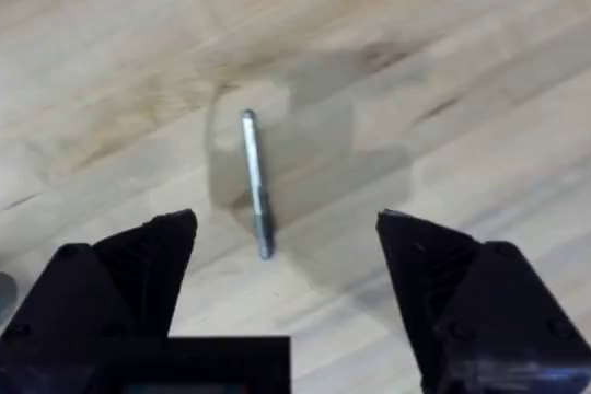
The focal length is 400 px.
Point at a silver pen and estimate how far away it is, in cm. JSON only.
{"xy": [258, 192], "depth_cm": 37.7}
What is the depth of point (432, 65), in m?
0.379
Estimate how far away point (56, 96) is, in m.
0.365
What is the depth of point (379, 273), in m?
0.401
